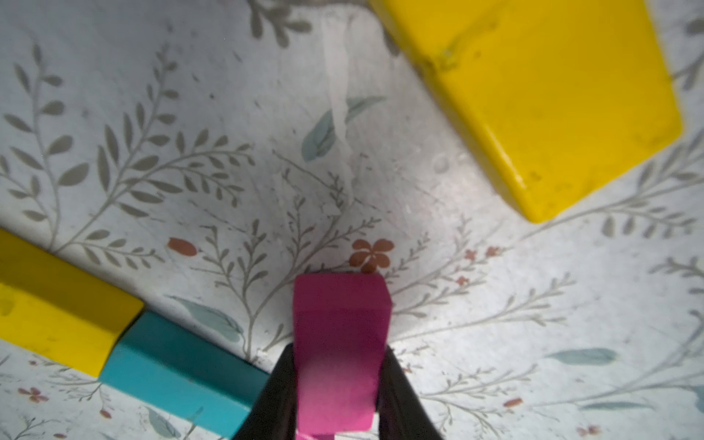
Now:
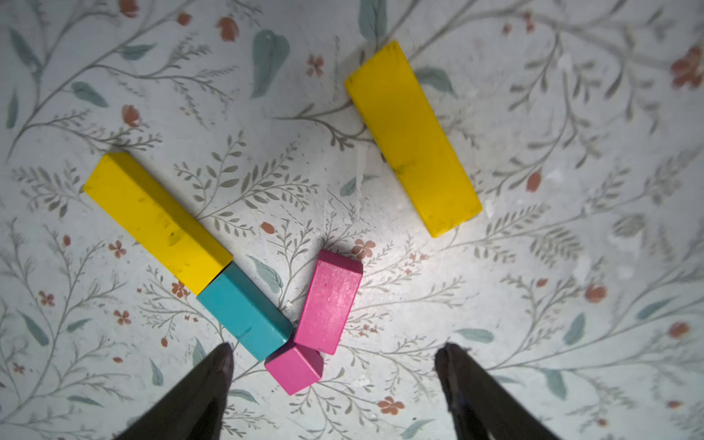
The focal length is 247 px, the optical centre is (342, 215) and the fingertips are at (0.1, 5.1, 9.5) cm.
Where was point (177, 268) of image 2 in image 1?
[39, 346]
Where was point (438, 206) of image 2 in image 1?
[557, 149]
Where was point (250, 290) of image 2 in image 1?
[182, 356]
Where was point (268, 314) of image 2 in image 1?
[222, 385]
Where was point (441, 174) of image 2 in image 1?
[575, 43]
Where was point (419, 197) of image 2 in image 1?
[503, 132]
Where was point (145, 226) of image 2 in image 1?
out of view
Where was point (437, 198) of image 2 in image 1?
[557, 124]
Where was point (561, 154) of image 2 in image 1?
out of view
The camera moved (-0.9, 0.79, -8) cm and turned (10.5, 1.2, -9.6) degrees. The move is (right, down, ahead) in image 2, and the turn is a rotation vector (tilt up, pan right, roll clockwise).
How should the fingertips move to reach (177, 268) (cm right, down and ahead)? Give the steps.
In image 1: (39, 346)
Lens distortion: small
Corrected for the turn = (39, 346) rotated by (-10.5, -1.2, 9.6) degrees = (-32, 352)
Parallax in x = -32 − 177 = -209 px
Pixels from centre = -32 − 342 = -374 px
Depth = (focal length × move right − pixels from centre × move ahead) ÷ parallax = (247 × (-0.9) − (-374) × (-8)) ÷ (-209) = (-222.3 − 2992) ÷ (-209) = -3214.3 ÷ (-209) = 15.4 cm
Right of the camera ≈ -10.3 cm
Down from the camera ≈ 3.1 cm
Offset = (right, down, depth) − fingertips = (-10.3, 3.1, 15.4) − (0.1, 5.1, 9.5) = (-10.4, -2.0, 5.9) cm
If I closed now, would that point be between the fingertips? no
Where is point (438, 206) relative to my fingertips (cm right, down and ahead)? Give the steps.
In image 1: (557, 149)
Lens distortion: small
Corrected for the turn = (557, 149) rotated by (-10.5, -1.2, 9.6) degrees = (548, 231)
Parallax in x = 548 − 438 = 110 px
Pixels from centre = 548 − 342 = 206 px
Depth = (focal length × move right − pixels from centre × move ahead) ÷ parallax = (247 × (-0.9) − 206 × (-8)) ÷ 110 = (-222.3 − (-1648)) ÷ 110 = 1425.7 ÷ 110 = 13.0 cm
Right of the camera = (x − centre x) × depth ÷ focal length = (438 − 342) × 13.0 ÷ 247 = 5.1 cm
Down from the camera = (y − centre y) × depth ÷ focal length = (206 − 215) × 13.0 ÷ 247 = -0.5 cm
Offset = (right, down, depth) − fingertips = (5.1, -0.5, 13.0) − (0.1, 5.1, 9.5) = (5.0, -5.6, 3.5) cm
If I closed now, would that point be between the fingertips? no
